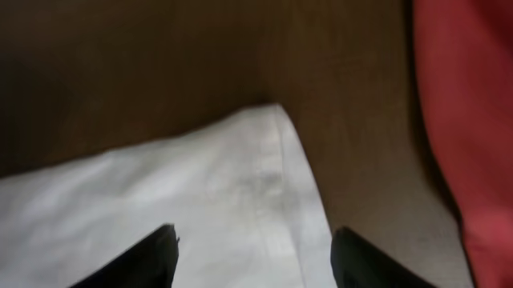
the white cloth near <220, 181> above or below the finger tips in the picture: Above
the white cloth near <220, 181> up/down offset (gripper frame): 27 millimeters down
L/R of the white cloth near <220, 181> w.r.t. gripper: Left
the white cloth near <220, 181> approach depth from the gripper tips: 81 millimeters
